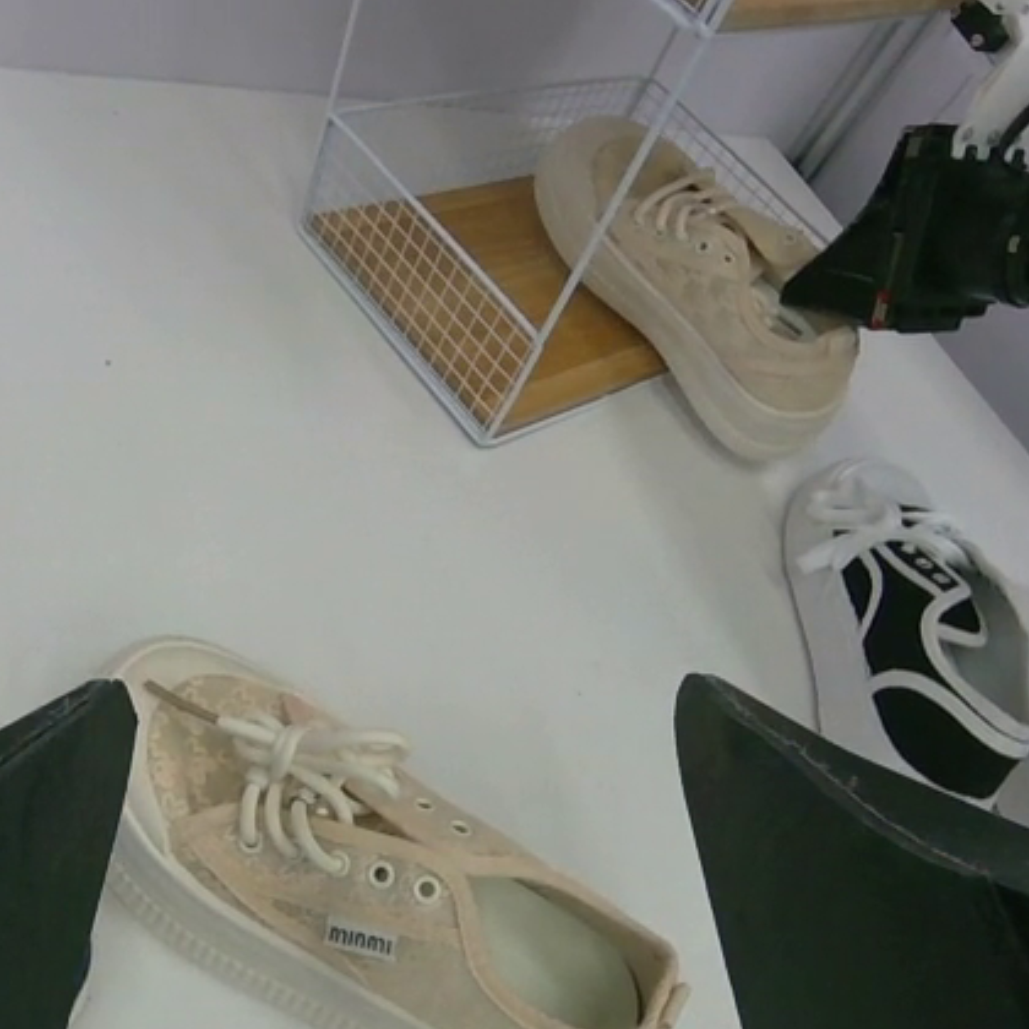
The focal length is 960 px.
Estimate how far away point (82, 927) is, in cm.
12.7
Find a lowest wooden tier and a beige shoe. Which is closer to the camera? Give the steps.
Lowest wooden tier: at (385, 246), depth ≈ 60.3 cm
Beige shoe: at (287, 858), depth ≈ 32.1 cm
Comparison: 32.1 < 60.3
Closer to the camera: beige shoe
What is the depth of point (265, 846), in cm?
32.4
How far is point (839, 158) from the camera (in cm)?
89.6
